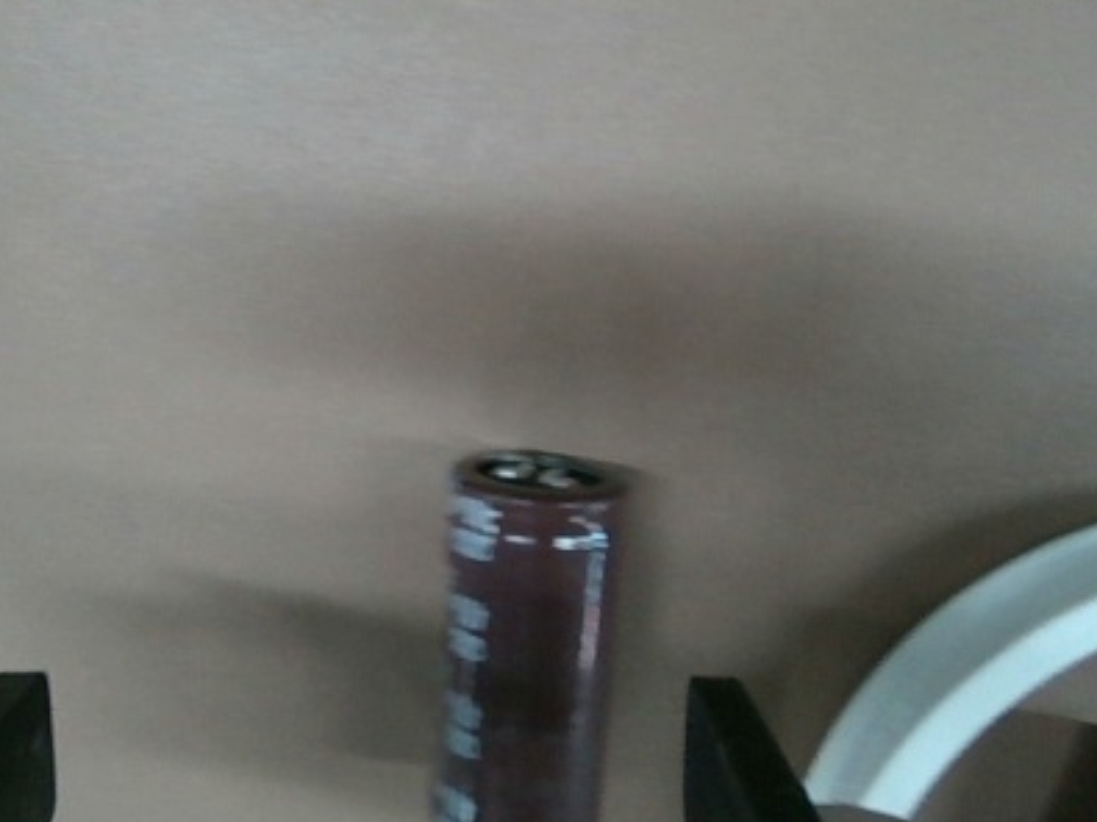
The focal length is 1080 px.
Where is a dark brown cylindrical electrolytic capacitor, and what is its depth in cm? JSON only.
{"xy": [534, 512], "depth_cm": 17.0}
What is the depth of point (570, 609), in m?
0.17
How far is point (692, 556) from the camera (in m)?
0.19
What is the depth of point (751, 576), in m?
0.19
